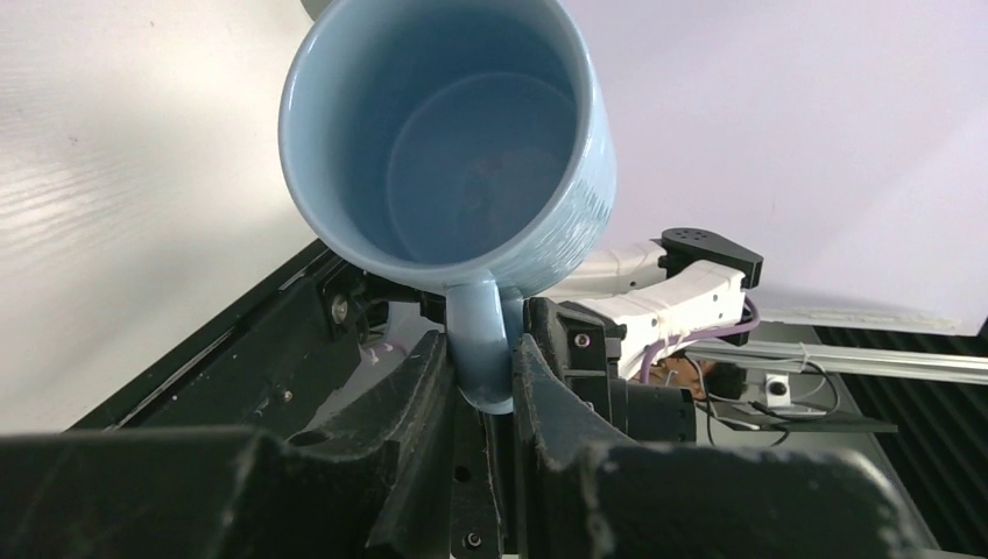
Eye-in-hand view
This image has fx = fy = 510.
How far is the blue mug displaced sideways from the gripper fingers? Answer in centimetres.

left 1.4 centimetres

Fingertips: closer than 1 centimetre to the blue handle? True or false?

false

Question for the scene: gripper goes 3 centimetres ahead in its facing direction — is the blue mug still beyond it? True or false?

true

